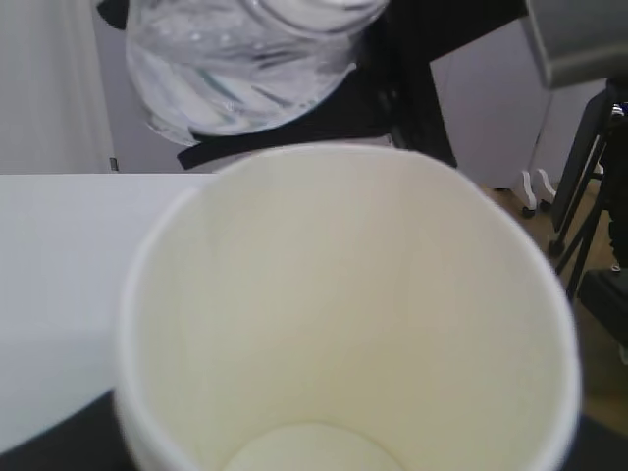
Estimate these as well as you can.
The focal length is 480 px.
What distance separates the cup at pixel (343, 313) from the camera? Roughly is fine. Approximately 12 cm.
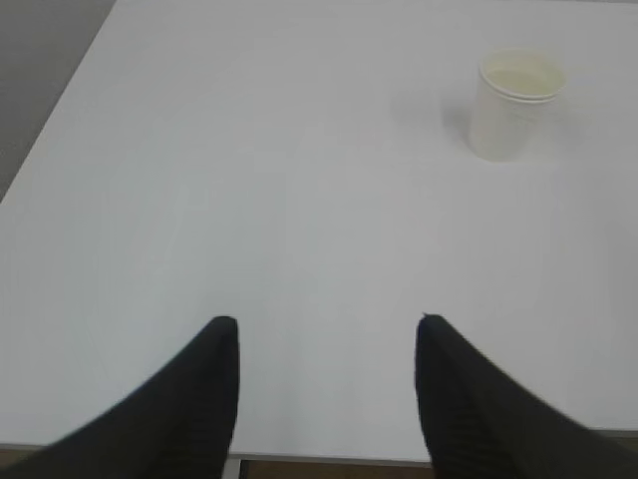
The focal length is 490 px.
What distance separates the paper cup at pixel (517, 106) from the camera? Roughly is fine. Approximately 42 cm.
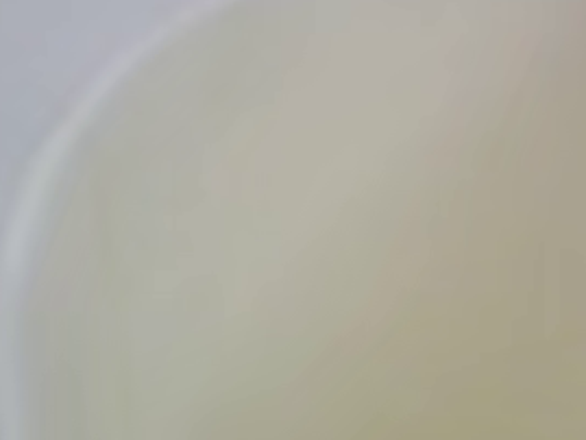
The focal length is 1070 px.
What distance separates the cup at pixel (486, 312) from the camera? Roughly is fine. Approximately 12 cm.
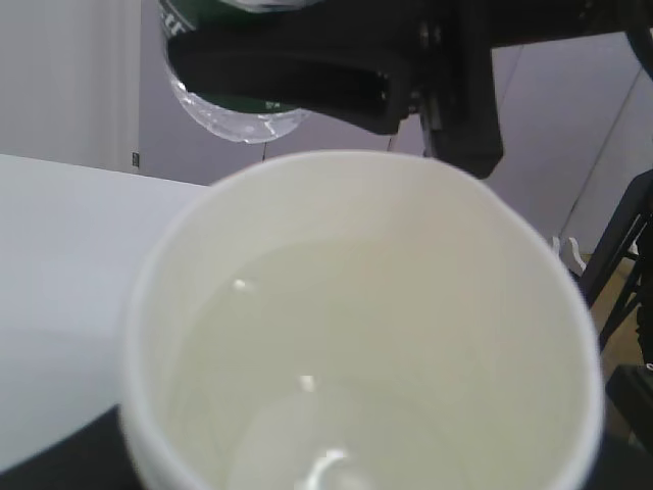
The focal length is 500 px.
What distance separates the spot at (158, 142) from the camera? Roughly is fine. Approximately 151 cm.
